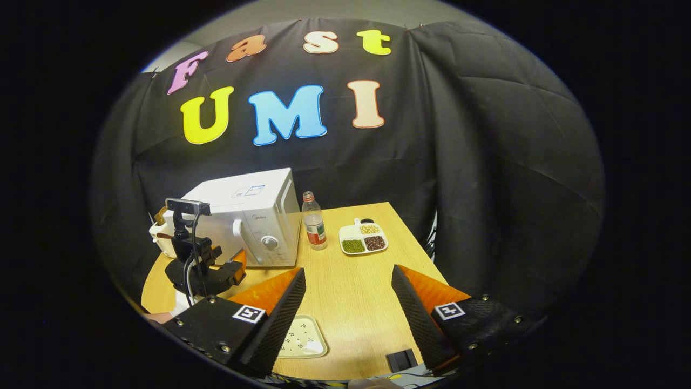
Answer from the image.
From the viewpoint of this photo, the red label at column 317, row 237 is 51.5 cm away.
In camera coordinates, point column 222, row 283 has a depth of 21.7 cm.
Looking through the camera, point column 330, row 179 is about 81.3 cm away.
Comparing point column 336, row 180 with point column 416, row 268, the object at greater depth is point column 336, row 180.
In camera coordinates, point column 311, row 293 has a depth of 37.8 cm.
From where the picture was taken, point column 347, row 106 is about 69.5 cm away.
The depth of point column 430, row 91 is 65.3 cm.
